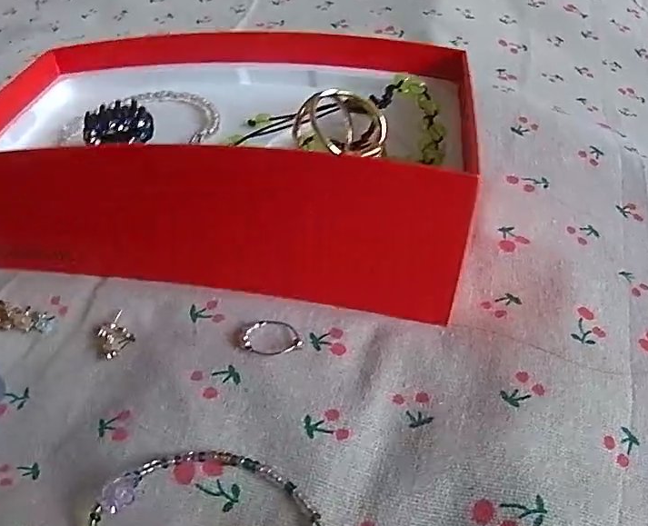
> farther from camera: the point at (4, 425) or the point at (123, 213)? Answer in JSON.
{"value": "point at (123, 213)"}
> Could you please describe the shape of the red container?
It is a rectangular box with an open top.
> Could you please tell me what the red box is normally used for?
It is normally used for holding or storing small items.
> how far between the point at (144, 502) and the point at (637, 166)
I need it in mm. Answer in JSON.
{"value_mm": 252}
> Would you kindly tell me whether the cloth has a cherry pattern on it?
Yes, it does.
